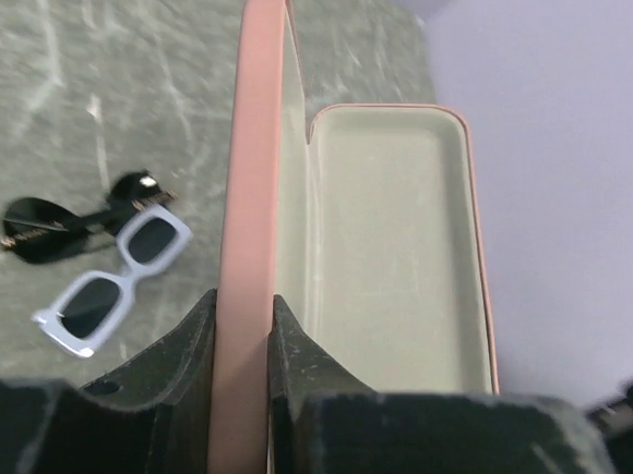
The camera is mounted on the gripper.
<question>I want to know how far pixel (74, 378) is from the camera.</question>
<answer>0.340 m</answer>
<question>What's the depth to pixel (456, 90)?</question>
<answer>0.863 m</answer>
<question>Find the depth of pixel (40, 461).</question>
<answer>0.031 m</answer>
<question>please estimate depth for pixel (24, 284)</question>
<answer>0.331 m</answer>
<question>Find the distance between pixel (490, 131) and the camera.</question>
<answer>0.818 m</answer>
<question>what depth is pixel (527, 148) at</question>
<answer>0.777 m</answer>
<question>Say the depth of pixel (425, 268).</question>
<answer>0.194 m</answer>
<question>What's the length of the vector from pixel (456, 90) to pixel (490, 131)?</question>
<answer>0.102 m</answer>
